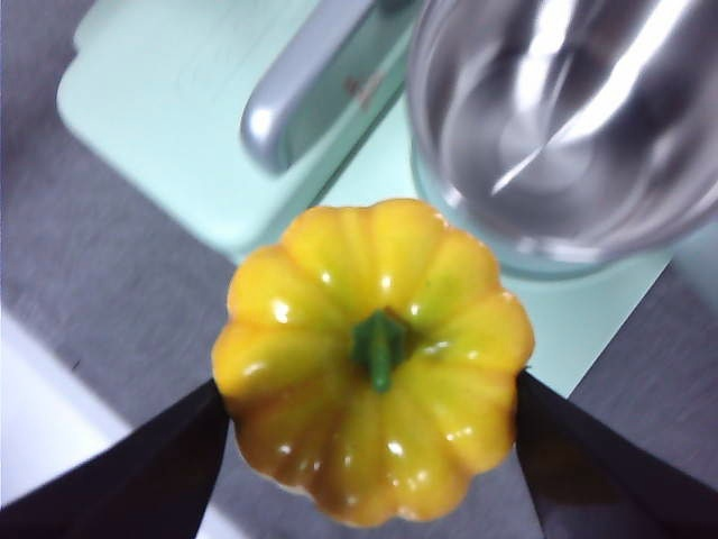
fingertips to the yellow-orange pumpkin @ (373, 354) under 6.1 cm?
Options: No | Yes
Yes
